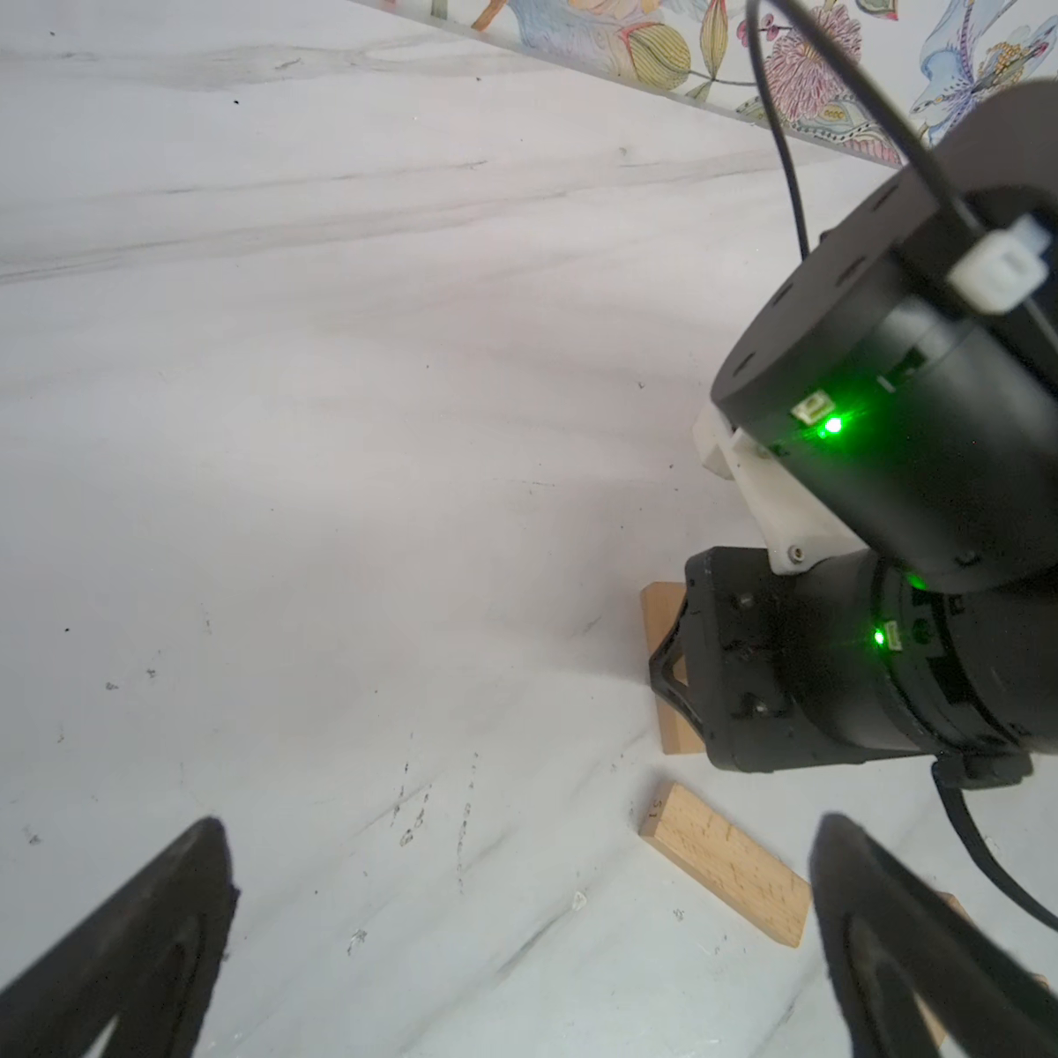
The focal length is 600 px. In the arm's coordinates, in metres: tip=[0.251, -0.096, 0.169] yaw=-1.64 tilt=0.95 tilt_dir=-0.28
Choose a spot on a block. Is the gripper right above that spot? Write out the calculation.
Block: at (735, 868)
Going straight down, the gripper lands at: (400, 836)
Gap right in the picture ≈ 0.141 m
Gap up in the picture ≈ -0.012 m
Picture right, in the arm's axes = (cos(yaw), sin(yaw)) = (cos(-1.64), sin(-1.64)) = (-0.069, -0.998)
Picture up, in the arm's axes = (-sin(yaw), cos(yaw)) = (0.998, -0.069)
Move = gap right · picture right + gap up · picture up = 0.141 · (-0.069, -0.998) + (-0.012) · (0.998, -0.069) = (-0.022, -0.140) m
Target = tip + move = (0.251, -0.096) + (-0.022, -0.140) = (0.229, -0.236) m
Length of the move = √((-0.022)² + (-0.140)²) = 0.142 m
Lined up (within 0.02 m)? 0.142 ≥ 0.02, so no
